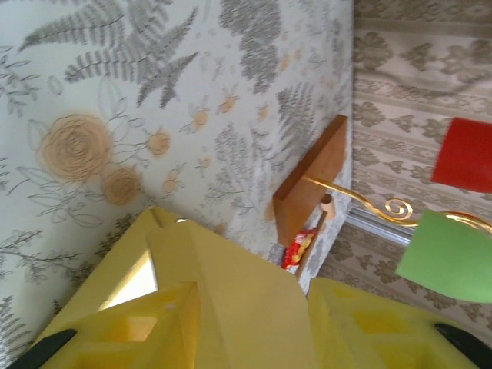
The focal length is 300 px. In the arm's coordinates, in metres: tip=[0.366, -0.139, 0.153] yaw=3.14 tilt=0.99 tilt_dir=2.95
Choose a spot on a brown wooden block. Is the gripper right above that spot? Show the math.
Brown wooden block: at (297, 196)
Where the gripper would land: (39, 170)
Error right in the image ≈ 0.278 m
Error up in the image ≈ -0.186 m
Image right, in the arm's axes = (cos(yaw), sin(yaw)) = (cos(3.14), sin(3.14)) = (-1.000, 0.002)
Image up, in the arm's axes = (-sin(yaw), cos(yaw)) = (-0.002, -1.000)
Move = error right × image right + error up × image up = 0.278 × (-1.000, 0.002) + (-0.186) × (-0.002, -1.000) = (-0.278, 0.187) m
Target = tip + move = (0.366, -0.139) + (-0.278, 0.187) = (0.088, 0.048) m
Length of the move = √((-0.278)² + 0.187²) = 0.335 m
Lined up (within 0.02 m)? 0.335 ≥ 0.02, so no
